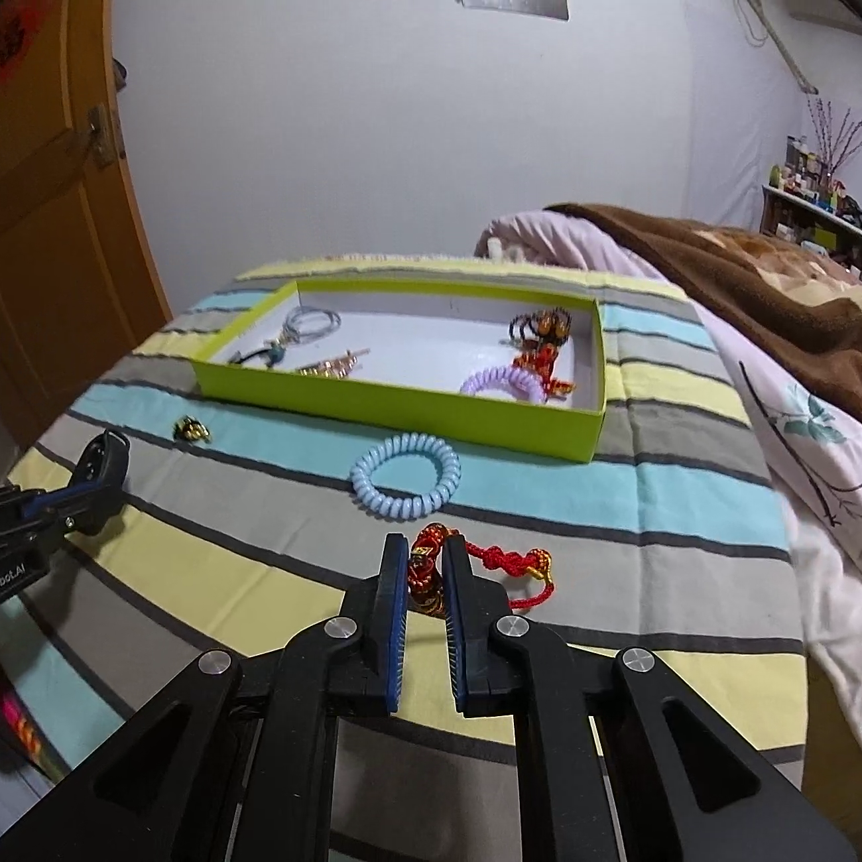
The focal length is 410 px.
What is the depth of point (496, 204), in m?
1.238
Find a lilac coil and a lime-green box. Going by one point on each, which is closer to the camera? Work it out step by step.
Lilac coil: pixel (488, 378), depth ≈ 25.4 cm
Lime-green box: pixel (418, 327), depth ≈ 32.9 cm
Depths: 25.4 < 32.9
Answer: lilac coil
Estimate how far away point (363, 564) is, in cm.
17.5
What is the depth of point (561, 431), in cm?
19.8
